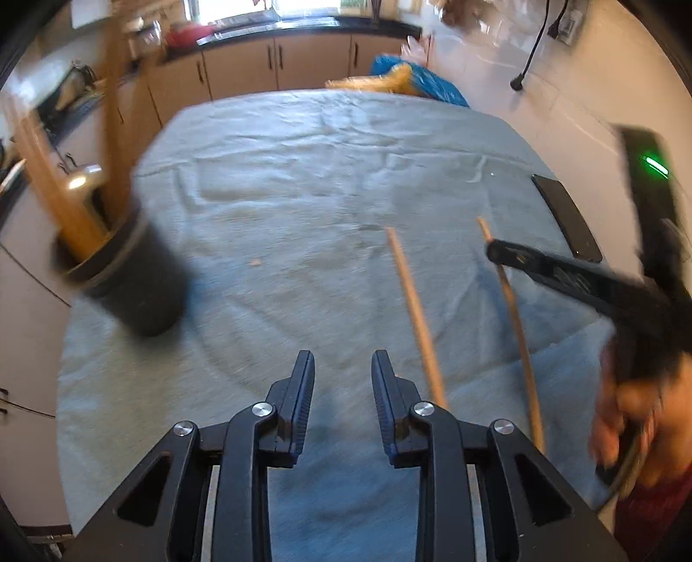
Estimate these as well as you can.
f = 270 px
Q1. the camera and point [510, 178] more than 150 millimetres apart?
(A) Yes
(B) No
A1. (A) Yes

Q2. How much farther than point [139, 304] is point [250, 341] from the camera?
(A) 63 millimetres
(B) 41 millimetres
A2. (B) 41 millimetres

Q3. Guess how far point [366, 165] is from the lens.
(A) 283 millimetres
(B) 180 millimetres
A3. (A) 283 millimetres

